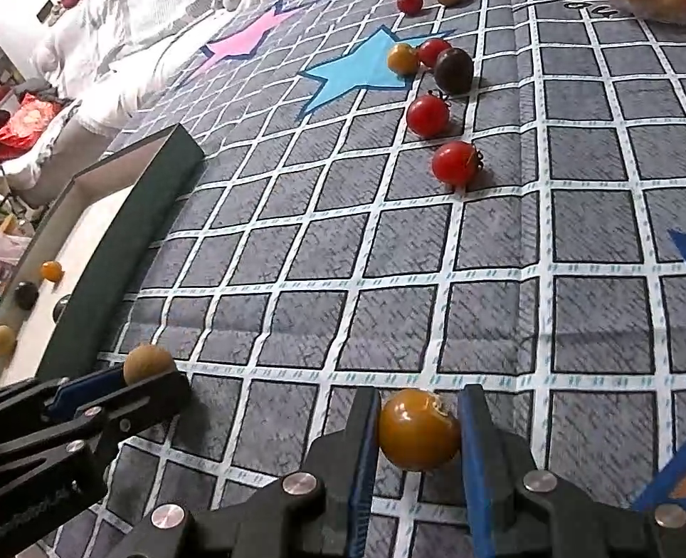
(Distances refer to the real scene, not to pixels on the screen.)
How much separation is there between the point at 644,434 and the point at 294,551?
101 mm

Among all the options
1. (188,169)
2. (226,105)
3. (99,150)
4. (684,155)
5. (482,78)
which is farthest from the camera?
(99,150)

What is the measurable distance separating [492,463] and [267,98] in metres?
0.339

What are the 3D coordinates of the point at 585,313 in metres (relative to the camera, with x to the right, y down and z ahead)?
(0.079, 0.011, 0.128)

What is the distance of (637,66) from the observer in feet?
0.603

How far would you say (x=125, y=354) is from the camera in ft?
0.767

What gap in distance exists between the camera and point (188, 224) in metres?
0.276

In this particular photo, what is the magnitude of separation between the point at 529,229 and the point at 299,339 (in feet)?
0.334

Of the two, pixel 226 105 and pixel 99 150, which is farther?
pixel 99 150

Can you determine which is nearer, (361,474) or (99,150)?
(361,474)

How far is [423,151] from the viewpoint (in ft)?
0.704

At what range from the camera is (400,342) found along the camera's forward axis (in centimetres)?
15.6

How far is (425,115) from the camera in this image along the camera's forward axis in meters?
0.207

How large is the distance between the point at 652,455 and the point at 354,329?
0.377 feet

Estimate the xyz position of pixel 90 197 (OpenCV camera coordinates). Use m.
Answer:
(-0.287, -0.090, 0.427)

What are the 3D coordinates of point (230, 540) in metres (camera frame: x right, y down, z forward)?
(-0.021, 0.045, 0.065)

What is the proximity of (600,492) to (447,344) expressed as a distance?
72 millimetres

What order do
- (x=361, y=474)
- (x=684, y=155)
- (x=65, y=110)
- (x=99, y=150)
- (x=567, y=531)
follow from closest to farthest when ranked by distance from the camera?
(x=567, y=531) < (x=361, y=474) < (x=684, y=155) < (x=99, y=150) < (x=65, y=110)

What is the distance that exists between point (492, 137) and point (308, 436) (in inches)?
6.22

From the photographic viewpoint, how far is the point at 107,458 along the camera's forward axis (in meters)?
0.129

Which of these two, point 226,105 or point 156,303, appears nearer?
point 156,303

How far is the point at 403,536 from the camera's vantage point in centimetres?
11.6

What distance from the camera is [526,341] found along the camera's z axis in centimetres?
13.2
